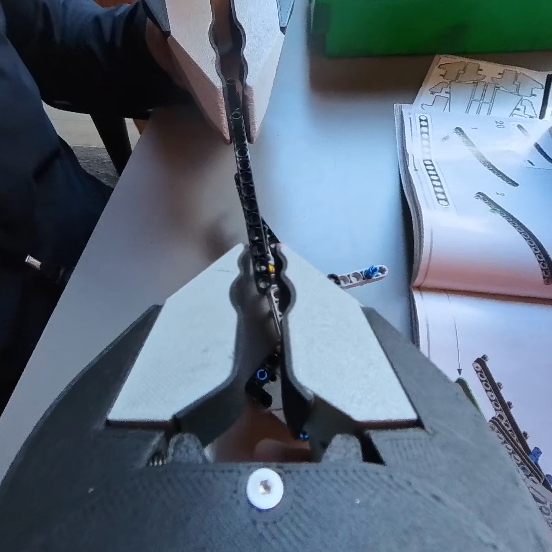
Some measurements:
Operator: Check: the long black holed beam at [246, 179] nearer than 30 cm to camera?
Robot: yes
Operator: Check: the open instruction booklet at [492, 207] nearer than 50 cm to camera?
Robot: yes
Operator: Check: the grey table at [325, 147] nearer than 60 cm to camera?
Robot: yes
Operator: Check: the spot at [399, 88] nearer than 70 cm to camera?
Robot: yes
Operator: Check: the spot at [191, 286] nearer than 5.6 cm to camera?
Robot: no
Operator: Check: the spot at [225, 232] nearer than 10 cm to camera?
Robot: no
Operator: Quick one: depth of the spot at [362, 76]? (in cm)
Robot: about 31.9 cm
